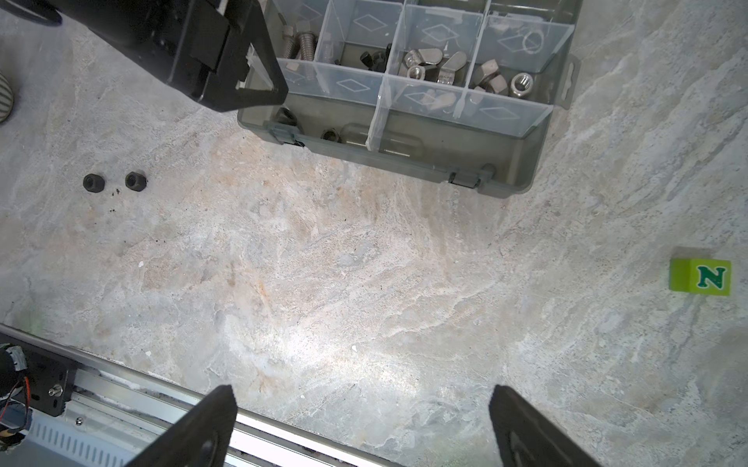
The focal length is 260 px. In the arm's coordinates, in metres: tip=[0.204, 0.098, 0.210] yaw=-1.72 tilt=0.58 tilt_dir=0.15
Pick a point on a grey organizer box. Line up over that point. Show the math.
Grey organizer box: at (434, 132)
Where the gripper would land: (392, 315)
Error right in the image ~ 0.049 m
Error up in the image ~ 0.187 m
Image right, in the arm's axes = (cos(yaw), sin(yaw)) = (cos(-1.72), sin(-1.72)) = (-0.149, -0.989)
Image up, in the arm's axes = (-sin(yaw), cos(yaw)) = (0.989, -0.149)
Move = error right * image right + error up * image up = 0.049 * (-0.149, -0.989) + 0.187 * (0.989, -0.149) = (0.178, -0.076) m
Goal = tip + move = (0.204, 0.098) + (0.178, -0.076) = (0.382, 0.022) m
Distance to move = sqrt(0.178**2 + (-0.076)**2) = 0.194 m
Lined up before moving (within 0.02 m)? 0.194 >= 0.02, so no
